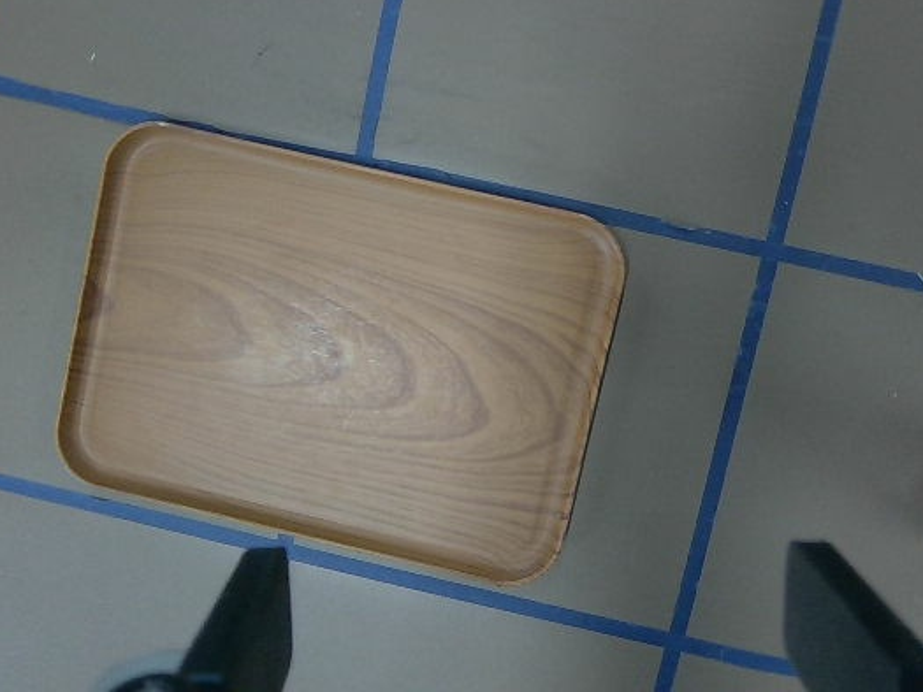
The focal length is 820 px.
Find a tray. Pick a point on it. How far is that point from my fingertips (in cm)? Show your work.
Where the fingertips would meet: at (532, 565), depth ≈ 16.0 cm
Tray: at (329, 350), depth ≈ 49.0 cm
Ahead = object depth - fingertip depth = 49.0 - 16.0 = 33.0 cm
Right of the fingertips ≈ -9.6 cm
Down from the fingertips ≈ -1.1 cm
Straight-line distance = sqrt(ahead^2 + right^2 + down^2) = sqrt(33.0^2 + (-9.6)^2 + (-1.1)^2) = 34.4 cm
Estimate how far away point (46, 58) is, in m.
0.487
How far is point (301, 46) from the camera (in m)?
0.480
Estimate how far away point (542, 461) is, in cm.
48.7
